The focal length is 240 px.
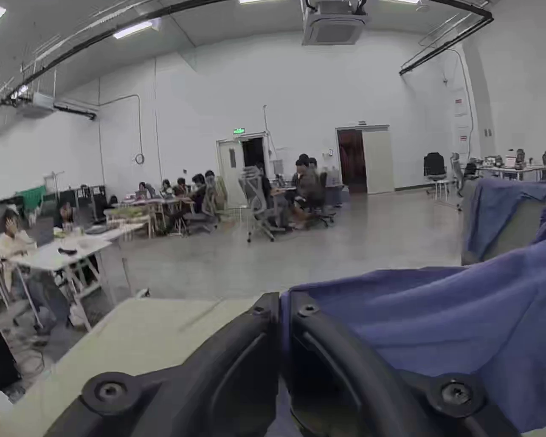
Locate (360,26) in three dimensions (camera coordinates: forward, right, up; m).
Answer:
(2.886, 1.417, 3.051)

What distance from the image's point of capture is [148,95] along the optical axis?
6.593m

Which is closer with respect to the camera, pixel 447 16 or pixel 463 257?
pixel 463 257

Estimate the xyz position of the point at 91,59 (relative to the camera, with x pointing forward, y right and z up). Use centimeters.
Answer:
(517.1, -596.3, 484.2)

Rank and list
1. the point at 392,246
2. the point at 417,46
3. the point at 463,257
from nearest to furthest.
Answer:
the point at 463,257
the point at 392,246
the point at 417,46

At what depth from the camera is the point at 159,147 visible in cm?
693.7

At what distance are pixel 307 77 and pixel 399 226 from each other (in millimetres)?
5127

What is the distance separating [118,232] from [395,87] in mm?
7919

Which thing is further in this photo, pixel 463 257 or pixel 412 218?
pixel 412 218

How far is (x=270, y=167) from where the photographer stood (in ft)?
22.539

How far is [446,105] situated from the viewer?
609.7 centimetres

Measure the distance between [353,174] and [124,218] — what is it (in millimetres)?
6201

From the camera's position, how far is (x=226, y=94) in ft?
21.392

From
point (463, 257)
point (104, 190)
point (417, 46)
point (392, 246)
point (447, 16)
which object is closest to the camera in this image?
point (463, 257)

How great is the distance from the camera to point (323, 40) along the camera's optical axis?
3383 millimetres

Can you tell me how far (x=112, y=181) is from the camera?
7.239 meters

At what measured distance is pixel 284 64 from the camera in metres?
6.227

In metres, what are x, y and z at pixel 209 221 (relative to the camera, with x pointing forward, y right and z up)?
(4.971, -1.327, -0.087)

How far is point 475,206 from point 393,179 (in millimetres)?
6562

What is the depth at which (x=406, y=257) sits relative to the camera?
104.03 inches

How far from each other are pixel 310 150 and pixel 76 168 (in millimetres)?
8668

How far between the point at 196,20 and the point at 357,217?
21.309 ft

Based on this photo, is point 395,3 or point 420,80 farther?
point 420,80
